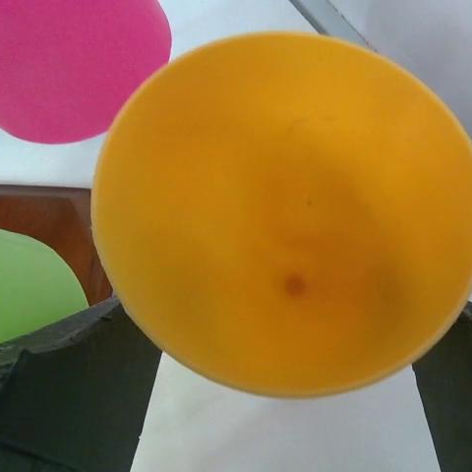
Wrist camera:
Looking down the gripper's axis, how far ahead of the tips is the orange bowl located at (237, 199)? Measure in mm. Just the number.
10

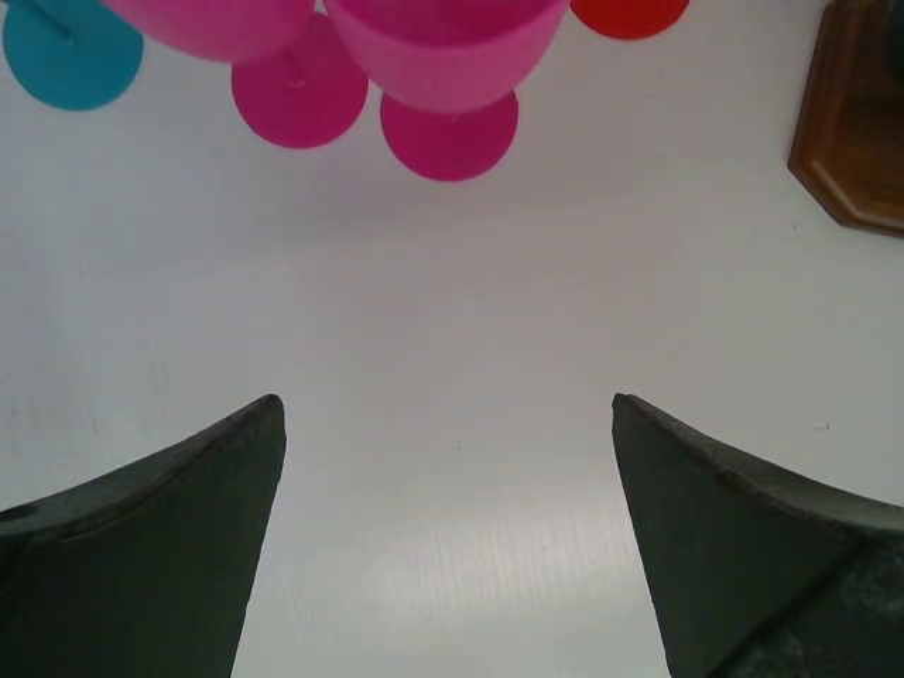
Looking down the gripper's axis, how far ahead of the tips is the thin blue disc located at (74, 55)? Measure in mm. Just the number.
228

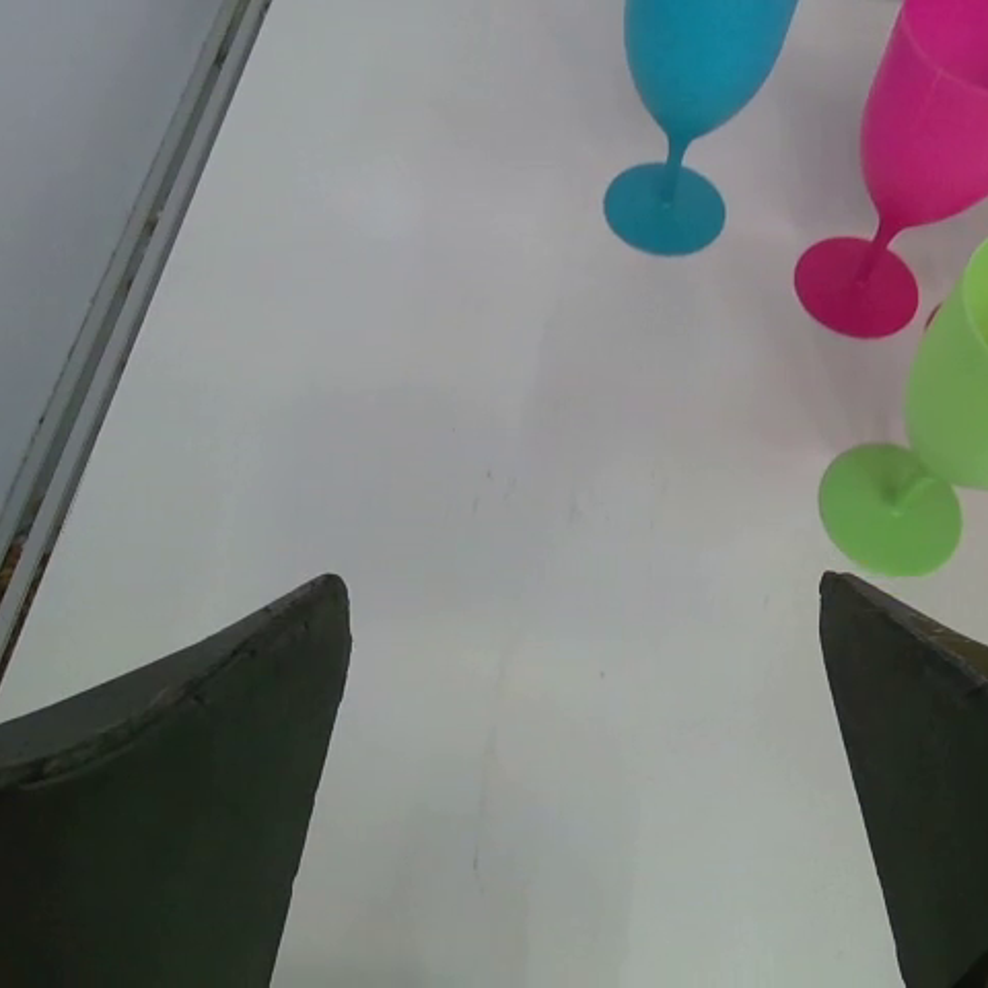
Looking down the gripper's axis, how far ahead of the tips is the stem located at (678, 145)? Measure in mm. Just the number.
341

